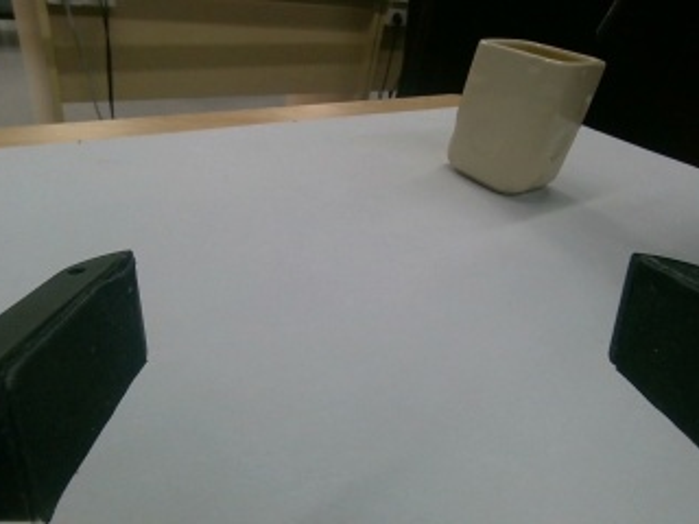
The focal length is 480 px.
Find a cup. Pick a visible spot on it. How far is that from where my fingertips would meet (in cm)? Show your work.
Where the fingertips would meet: at (370, 270), depth ≈ 11.2 cm
Cup: at (531, 81), depth ≈ 34.7 cm
Ahead = object depth - fingertip depth = 34.7 - 11.2 = 23.5 cm
Right of the fingertips ≈ 14.0 cm
Down from the fingertips ≈ -13.5 cm
Total distance = √(ahead² + right² + down²) = √(23.5² + 14.0² + (-13.5)²) = 30.5 cm
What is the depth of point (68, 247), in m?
0.252
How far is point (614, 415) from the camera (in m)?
0.212
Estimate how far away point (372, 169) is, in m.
0.406
